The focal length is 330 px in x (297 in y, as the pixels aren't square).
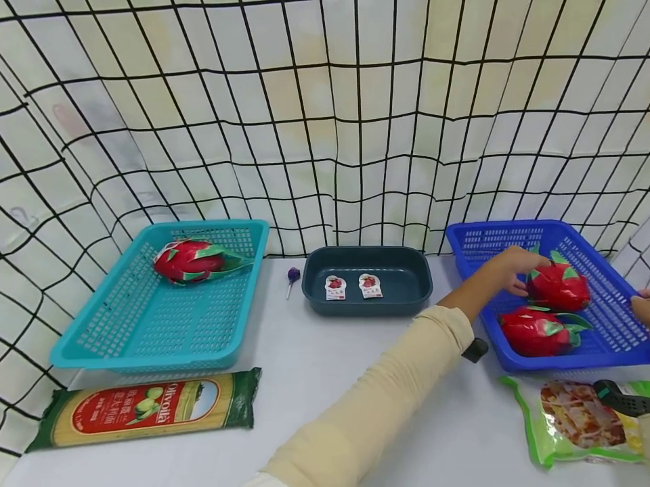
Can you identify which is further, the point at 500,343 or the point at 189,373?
the point at 189,373

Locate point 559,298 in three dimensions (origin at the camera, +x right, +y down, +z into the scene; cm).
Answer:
(40.0, 10.5, 52.9)

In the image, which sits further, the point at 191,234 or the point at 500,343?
the point at 191,234

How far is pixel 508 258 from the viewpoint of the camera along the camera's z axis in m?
0.448

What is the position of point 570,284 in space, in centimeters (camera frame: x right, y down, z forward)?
(41.8, 7.8, 52.6)

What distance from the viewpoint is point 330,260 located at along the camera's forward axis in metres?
0.720

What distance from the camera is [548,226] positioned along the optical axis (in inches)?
25.41

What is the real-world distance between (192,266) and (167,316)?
111mm

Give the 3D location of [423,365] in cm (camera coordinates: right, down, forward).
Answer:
(10.2, 14.0, 33.3)

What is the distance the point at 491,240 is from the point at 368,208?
0.272 metres

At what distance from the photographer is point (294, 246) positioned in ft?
2.503

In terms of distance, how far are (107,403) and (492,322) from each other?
58.0 centimetres

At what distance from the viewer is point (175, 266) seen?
2.163 feet

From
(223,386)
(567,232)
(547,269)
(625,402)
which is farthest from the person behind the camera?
(567,232)

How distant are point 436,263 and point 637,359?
1.222 ft

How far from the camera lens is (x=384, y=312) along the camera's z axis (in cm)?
62.7

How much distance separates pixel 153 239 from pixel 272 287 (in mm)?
268

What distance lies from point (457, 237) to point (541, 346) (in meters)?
0.268

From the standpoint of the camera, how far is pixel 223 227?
2.400 ft

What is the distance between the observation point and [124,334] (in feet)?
1.975

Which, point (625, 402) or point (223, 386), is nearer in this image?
point (625, 402)

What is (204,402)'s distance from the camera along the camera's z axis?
494 mm

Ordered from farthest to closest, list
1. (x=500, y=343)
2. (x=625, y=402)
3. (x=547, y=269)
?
(x=547, y=269), (x=500, y=343), (x=625, y=402)
